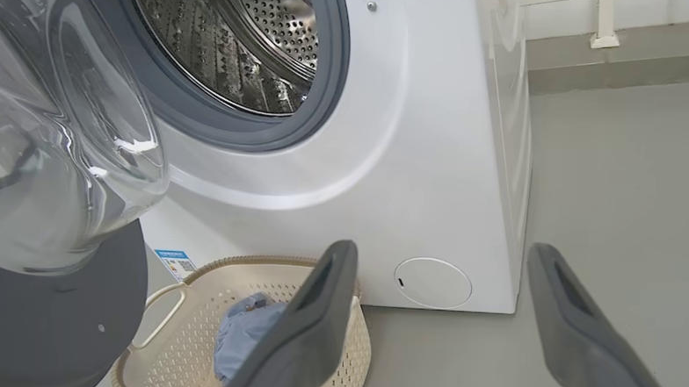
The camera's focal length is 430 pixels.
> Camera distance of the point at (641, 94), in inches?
35.9
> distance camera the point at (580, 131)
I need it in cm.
86.6
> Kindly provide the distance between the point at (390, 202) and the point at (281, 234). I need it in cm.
18.5
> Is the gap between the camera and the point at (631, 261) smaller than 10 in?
No.
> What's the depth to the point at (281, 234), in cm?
62.1
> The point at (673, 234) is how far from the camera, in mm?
578
